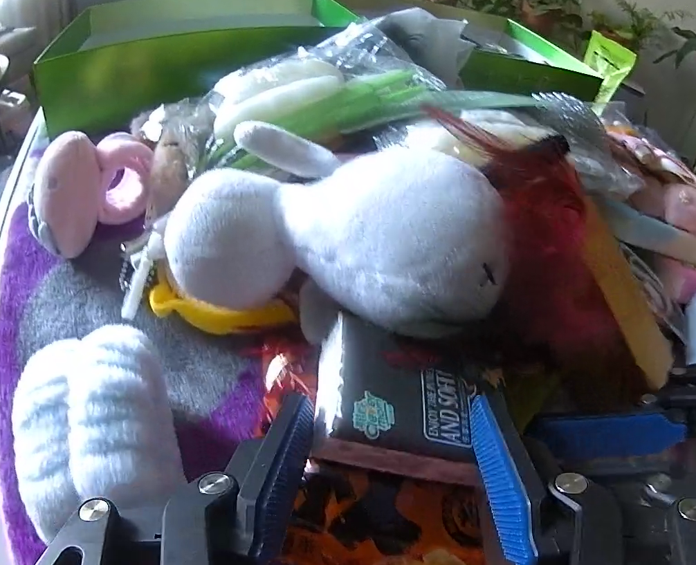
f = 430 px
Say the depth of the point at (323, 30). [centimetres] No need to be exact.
28 cm
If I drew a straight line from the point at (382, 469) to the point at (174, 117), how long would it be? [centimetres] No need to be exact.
20 cm
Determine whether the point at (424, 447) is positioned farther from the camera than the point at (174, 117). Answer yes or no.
no
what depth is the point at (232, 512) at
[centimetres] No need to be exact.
7 cm
